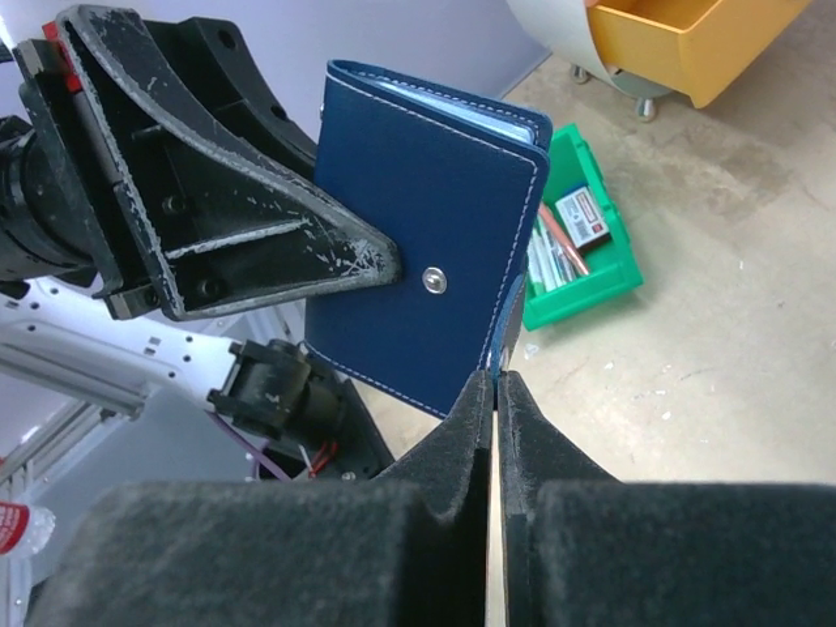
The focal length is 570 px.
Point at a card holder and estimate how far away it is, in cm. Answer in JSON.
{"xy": [431, 166], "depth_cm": 16.4}
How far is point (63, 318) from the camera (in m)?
0.461
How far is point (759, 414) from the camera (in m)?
0.453
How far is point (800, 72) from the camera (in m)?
0.584
